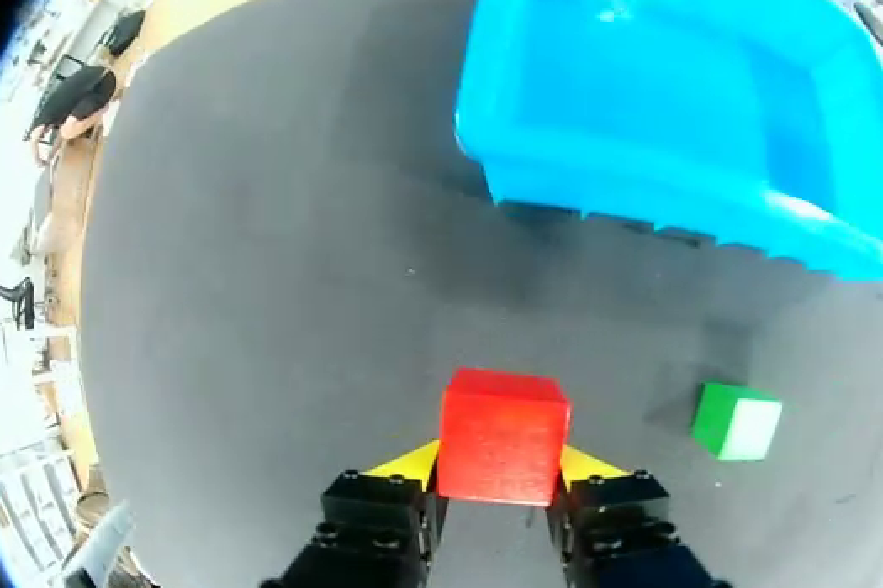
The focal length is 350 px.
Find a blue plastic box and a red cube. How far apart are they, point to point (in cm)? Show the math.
Blue plastic box: pixel (660, 78), depth ≈ 13.4 cm
Red cube: pixel (503, 430), depth ≈ 8.3 cm
Gap across the image ≈ 16.7 cm
Depth gap = 13.4 - 8.3 = 5.1 cm
Distance = sqrt(gap across the image^2 + depth gap^2) = sqrt(16.7^2 + 5.1^2) = 17.5 cm
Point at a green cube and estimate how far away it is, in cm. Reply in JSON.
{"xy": [735, 422], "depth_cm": 11.6}
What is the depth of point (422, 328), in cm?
15.0
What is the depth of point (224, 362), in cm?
15.5
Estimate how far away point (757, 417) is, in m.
0.115
